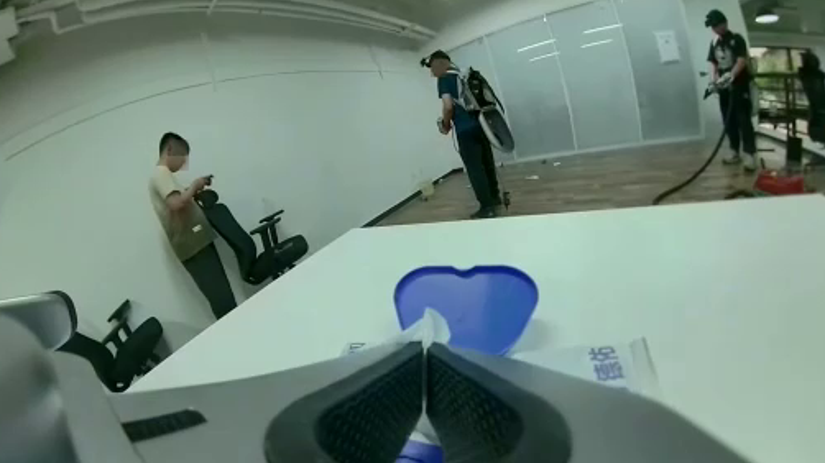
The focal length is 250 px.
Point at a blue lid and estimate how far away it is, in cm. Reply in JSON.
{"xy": [485, 304], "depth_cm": 16.7}
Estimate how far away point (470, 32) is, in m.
3.55
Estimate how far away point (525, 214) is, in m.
2.13
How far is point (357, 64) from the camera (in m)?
3.06
